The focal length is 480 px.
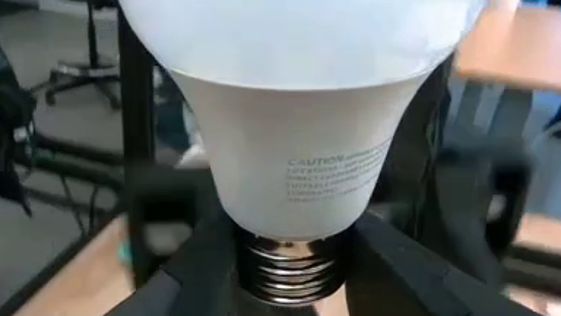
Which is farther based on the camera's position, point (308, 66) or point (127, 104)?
point (127, 104)

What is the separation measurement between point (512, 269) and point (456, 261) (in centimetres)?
49.6

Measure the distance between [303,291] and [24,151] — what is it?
2.537 ft

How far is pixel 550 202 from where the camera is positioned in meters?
2.429

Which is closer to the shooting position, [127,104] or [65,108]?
[127,104]

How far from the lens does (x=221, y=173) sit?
8.5 cm

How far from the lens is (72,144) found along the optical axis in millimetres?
771

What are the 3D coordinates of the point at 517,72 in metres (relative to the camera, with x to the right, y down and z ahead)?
(0.771, -0.278, 1.567)

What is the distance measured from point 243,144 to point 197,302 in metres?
0.025

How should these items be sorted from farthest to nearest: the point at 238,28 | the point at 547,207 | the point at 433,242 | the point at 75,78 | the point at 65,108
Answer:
1. the point at 75,78
2. the point at 65,108
3. the point at 547,207
4. the point at 433,242
5. the point at 238,28

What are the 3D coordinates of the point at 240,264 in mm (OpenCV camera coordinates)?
(-8, 21, 94)

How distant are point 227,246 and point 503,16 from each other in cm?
283.7

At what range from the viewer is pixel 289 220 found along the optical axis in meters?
0.085

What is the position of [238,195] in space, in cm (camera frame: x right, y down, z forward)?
(-0.8, 0.7, 8.5)

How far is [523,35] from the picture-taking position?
2.106m

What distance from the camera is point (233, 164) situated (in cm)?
8.0

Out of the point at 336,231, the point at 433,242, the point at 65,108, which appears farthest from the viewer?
the point at 65,108

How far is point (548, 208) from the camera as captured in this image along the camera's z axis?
2.384 m

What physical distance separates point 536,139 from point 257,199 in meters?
3.499

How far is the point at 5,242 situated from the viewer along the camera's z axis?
1.754 metres

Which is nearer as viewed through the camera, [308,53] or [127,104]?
[308,53]

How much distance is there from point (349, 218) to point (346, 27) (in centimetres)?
4.1

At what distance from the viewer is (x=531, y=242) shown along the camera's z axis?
2.239 ft
